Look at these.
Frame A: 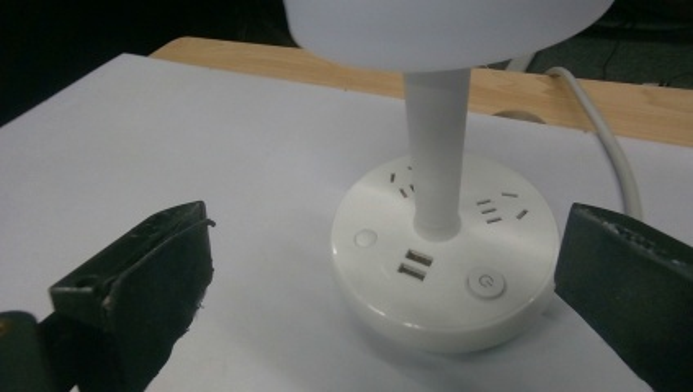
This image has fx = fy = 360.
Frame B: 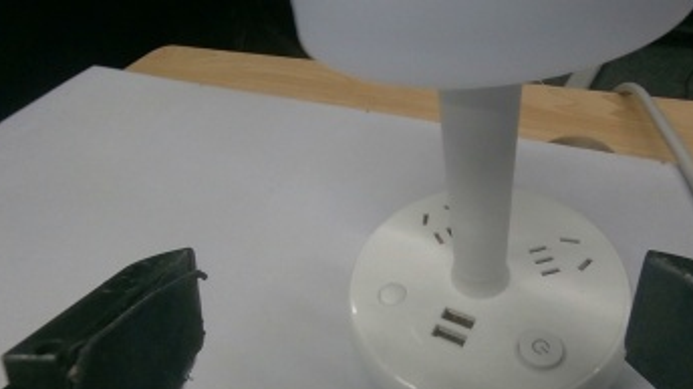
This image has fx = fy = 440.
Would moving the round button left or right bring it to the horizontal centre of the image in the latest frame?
left
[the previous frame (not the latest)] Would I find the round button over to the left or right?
right
